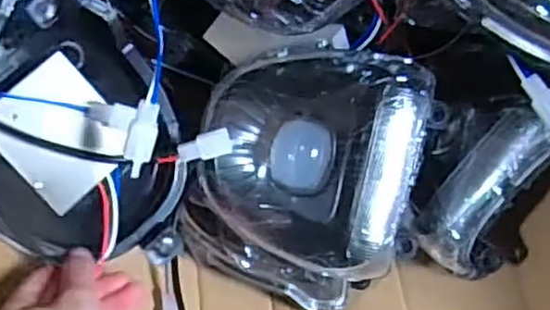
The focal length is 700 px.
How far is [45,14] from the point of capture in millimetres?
397

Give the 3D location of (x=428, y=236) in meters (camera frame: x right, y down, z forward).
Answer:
(0.092, 0.049, 0.422)

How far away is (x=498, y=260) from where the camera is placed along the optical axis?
0.418 meters

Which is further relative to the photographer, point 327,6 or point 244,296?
point 244,296

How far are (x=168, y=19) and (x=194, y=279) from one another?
0.579ft

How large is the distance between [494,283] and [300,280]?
0.119 m

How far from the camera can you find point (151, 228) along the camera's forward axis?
0.415 metres

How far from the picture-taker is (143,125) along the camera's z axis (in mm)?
346

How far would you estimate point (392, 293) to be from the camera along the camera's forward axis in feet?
1.498

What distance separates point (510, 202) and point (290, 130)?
0.434ft

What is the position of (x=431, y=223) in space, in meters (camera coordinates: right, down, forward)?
(0.093, 0.041, 0.422)

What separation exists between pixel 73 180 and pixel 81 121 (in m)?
0.034

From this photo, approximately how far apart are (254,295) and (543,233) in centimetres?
20.6

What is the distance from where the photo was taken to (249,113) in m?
0.420

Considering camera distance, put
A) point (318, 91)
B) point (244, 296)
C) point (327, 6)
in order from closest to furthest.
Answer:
point (327, 6) → point (318, 91) → point (244, 296)

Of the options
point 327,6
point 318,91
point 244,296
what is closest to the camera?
point 327,6

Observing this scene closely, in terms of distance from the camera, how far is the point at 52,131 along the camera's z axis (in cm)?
39.3

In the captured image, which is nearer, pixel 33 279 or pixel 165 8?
pixel 33 279

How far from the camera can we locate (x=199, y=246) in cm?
45.9

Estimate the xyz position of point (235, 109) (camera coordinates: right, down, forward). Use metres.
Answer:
(-0.024, -0.027, 0.420)

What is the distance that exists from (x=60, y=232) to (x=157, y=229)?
0.056 meters

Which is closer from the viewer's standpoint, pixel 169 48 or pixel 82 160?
pixel 82 160

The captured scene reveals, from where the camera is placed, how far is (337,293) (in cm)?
44.7
